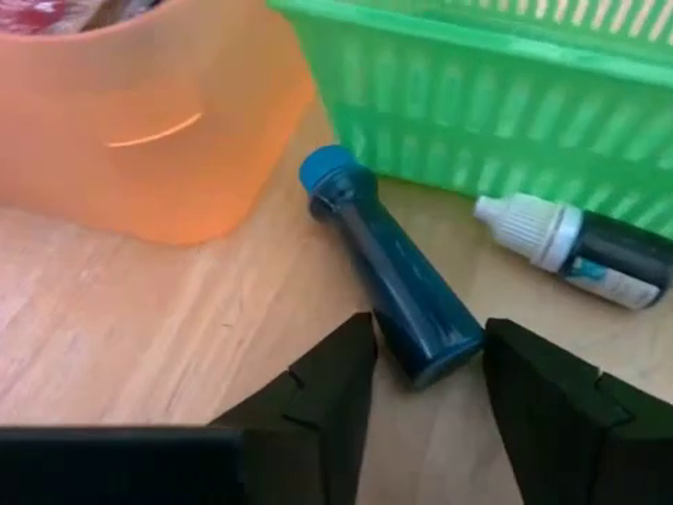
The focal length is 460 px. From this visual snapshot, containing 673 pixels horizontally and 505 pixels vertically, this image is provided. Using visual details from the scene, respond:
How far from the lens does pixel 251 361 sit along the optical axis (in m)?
0.10

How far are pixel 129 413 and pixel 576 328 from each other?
0.322ft

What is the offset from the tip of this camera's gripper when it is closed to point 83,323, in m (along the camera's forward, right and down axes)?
(0.001, -0.079, -0.003)

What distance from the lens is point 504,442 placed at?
8.8 cm

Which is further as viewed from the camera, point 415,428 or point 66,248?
point 66,248

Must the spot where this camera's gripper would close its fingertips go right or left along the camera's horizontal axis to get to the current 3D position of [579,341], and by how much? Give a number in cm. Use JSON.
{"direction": "right", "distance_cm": 3.3}

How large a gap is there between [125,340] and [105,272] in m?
0.02

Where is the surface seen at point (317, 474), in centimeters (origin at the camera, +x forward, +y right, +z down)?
(5.7, -0.2, 2.8)

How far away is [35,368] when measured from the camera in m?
0.10

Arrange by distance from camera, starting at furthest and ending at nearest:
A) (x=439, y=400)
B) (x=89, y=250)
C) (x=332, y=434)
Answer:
(x=89, y=250), (x=439, y=400), (x=332, y=434)

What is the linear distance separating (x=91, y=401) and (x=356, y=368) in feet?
0.20

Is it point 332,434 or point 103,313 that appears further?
point 103,313

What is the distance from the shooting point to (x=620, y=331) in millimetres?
96

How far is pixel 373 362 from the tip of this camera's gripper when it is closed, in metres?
0.02

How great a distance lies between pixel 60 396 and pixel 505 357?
0.305 ft

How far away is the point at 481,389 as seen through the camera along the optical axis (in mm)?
89

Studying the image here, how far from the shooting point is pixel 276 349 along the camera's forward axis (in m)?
0.10

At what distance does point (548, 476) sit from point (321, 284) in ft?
0.19

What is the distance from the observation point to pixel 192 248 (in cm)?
11.3

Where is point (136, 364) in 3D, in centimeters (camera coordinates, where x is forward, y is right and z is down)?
(10.2, -4.3, 2.4)

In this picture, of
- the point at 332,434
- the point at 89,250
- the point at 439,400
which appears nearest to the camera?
the point at 332,434

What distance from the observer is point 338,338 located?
0.09 metres

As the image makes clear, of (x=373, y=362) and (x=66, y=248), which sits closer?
(x=373, y=362)

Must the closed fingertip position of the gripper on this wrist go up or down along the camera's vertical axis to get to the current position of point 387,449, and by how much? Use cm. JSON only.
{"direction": "down", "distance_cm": 2.0}

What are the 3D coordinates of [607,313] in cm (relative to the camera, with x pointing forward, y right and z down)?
(9.8, 6.3, 1.4)

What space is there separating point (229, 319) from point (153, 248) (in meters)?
0.03

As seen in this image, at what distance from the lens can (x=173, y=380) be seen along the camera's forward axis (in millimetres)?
99
